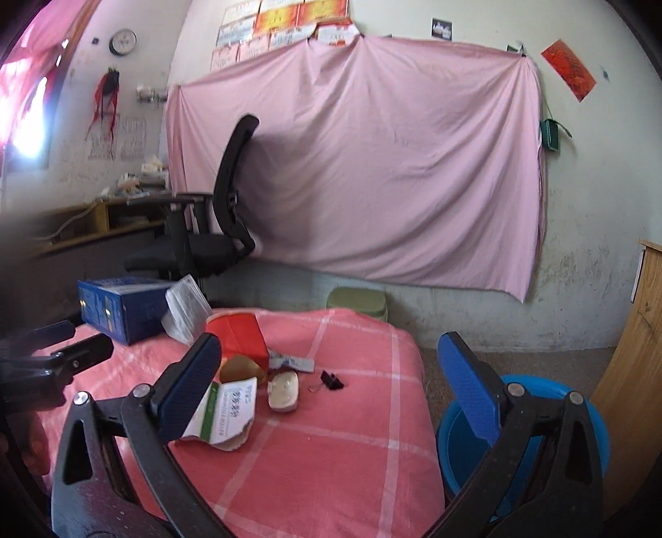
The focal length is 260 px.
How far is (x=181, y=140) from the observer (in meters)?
1.127

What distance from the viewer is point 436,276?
1.003 m

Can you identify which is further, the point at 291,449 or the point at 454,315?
the point at 454,315

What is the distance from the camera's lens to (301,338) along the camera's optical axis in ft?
1.089

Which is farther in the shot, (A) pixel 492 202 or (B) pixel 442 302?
(B) pixel 442 302

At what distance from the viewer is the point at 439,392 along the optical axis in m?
0.840

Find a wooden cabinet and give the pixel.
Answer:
[638,351]

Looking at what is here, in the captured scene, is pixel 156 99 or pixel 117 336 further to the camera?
pixel 156 99

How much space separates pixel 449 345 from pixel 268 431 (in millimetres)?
161

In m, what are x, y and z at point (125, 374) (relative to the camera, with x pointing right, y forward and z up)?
(-0.235, 0.205, -0.129)

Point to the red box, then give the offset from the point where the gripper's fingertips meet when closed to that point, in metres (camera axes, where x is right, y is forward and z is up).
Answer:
(240, 335), offset (-0.091, 0.118, -0.039)

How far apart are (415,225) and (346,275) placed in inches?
14.48

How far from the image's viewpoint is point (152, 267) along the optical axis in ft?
2.346

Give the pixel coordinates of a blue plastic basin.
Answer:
(467,441)

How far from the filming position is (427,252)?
0.976 meters

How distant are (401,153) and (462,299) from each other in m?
0.685

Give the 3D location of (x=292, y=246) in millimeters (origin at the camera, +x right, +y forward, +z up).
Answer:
(-153, 1134, 77)

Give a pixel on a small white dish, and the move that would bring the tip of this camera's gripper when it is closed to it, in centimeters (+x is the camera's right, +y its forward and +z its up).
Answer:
[283,392], offset (-4.2, 8.6, -8.4)

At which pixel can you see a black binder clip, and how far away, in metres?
(331, 379), 0.242 metres

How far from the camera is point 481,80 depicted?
0.715m

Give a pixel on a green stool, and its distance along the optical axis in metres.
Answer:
[358,302], 0.951 metres

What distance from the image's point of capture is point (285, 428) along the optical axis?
17.6 cm

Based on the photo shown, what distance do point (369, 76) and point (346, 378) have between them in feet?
3.687
